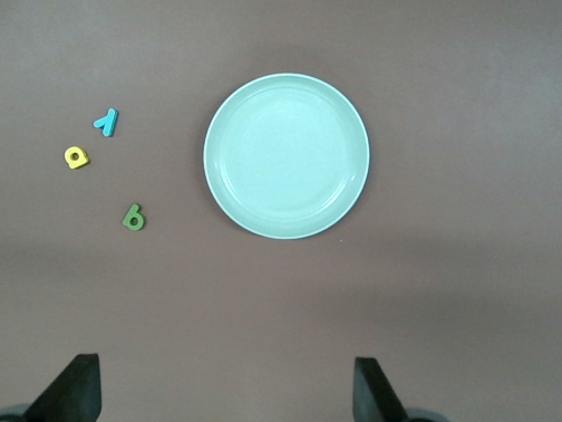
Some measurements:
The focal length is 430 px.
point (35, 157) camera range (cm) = 53.7
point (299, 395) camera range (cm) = 60.5
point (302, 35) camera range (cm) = 51.6
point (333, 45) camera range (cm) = 51.9
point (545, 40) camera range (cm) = 52.3
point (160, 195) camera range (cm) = 55.0
